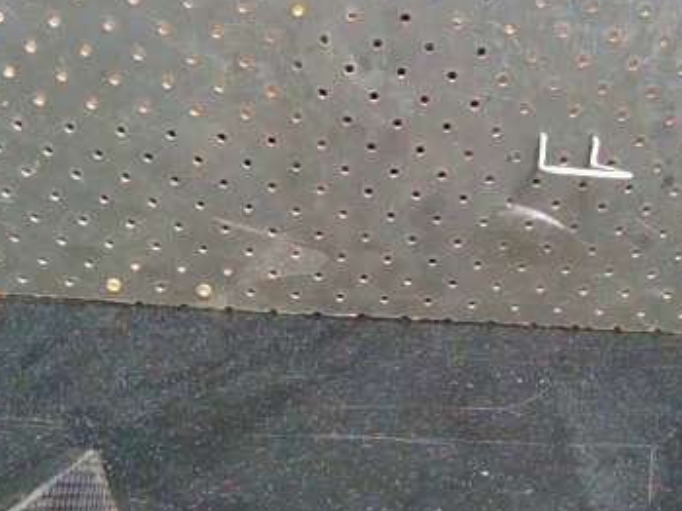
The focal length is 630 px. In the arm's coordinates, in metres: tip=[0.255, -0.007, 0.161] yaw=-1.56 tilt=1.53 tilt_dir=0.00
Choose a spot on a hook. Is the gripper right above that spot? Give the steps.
Hook: pixel (591, 172)
Going straight down, the gripper lands: below the picture
Offset right in the picture ≈ 0.094 m
Offset up in the picture ≈ 0.256 m
Picture right, in the arm's axes = (cos(yaw), sin(yaw)) = (cos(-1.56), sin(-1.56)) = (0.011, -1.000)
Picture up, in the arm's axes = (-sin(yaw), cos(yaw)) = (1.000, 0.011)
Move = offset right × picture right + offset up × picture up = 0.094 × (0.011, -1.000) + 0.256 × (1.000, 0.011) = (0.257, -0.091) m
Target = tip + move = (0.255, -0.007) + (0.257, -0.091) = (0.512, -0.098) m
Distance to move = √(0.257² + (-0.091)²) = 0.273 m
Lined up (within 0.02 m)? 0.273 ≥ 0.02, so no
